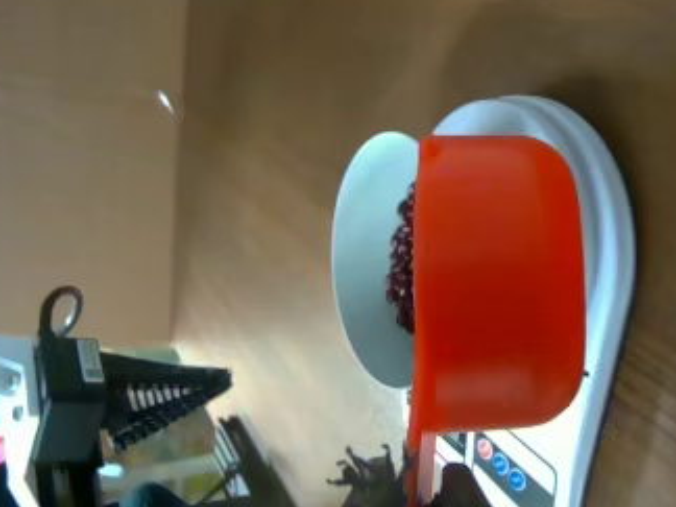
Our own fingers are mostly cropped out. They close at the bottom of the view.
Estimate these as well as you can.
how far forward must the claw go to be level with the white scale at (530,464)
Roughly 18.8 cm ahead of the tips.
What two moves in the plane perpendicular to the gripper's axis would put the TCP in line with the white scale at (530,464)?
The gripper should go 4.8 cm right and 16.5 cm down.
